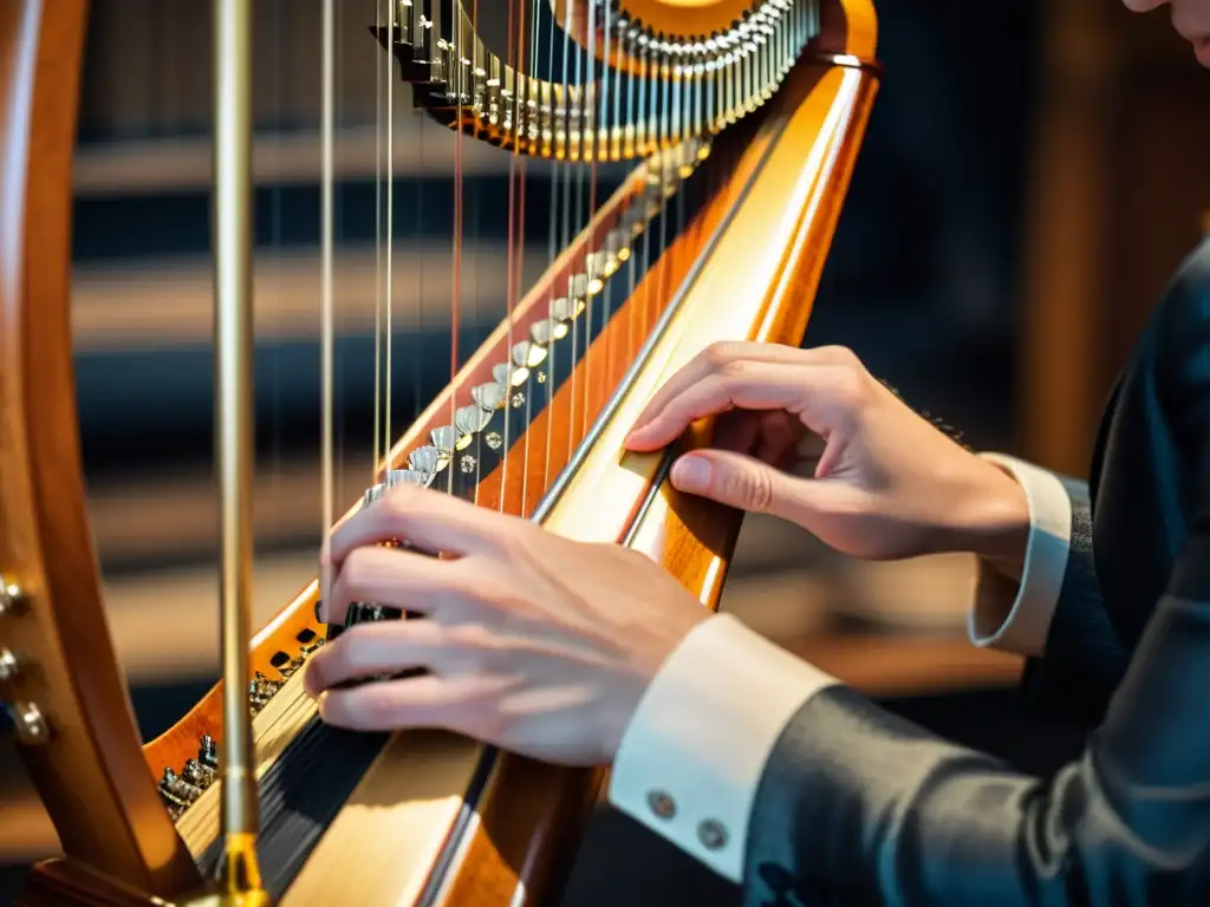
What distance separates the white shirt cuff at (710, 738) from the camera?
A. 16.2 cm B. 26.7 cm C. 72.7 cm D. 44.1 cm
C. 72.7 cm
